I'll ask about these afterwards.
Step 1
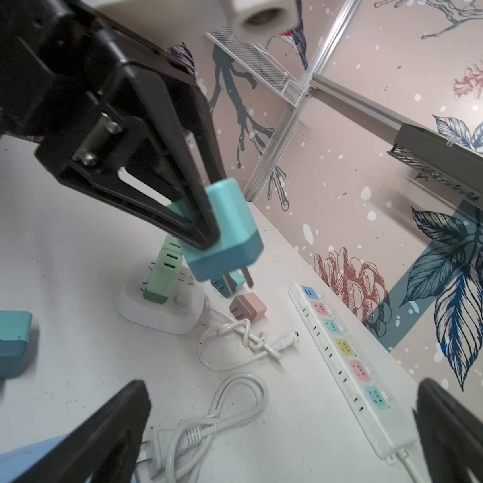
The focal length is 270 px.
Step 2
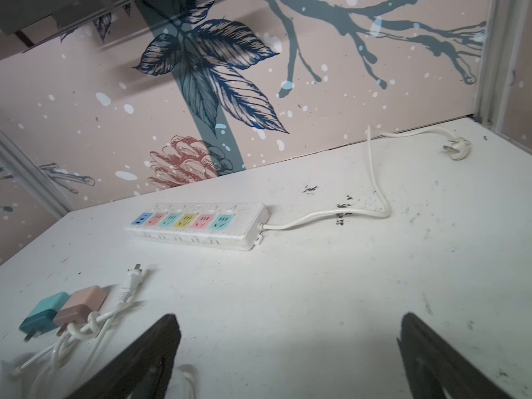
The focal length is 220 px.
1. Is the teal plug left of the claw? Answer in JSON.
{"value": true}
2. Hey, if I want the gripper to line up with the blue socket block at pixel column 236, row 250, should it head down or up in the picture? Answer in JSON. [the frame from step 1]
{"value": "up"}
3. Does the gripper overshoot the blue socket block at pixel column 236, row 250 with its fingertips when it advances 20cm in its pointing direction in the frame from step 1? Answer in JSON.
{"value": true}
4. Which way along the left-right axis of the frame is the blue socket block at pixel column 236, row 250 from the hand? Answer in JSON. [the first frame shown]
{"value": "left"}
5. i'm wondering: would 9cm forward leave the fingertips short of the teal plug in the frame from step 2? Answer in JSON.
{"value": true}
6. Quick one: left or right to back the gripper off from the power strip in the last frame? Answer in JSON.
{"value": "right"}
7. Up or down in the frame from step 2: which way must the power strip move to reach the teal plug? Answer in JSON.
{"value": "down"}
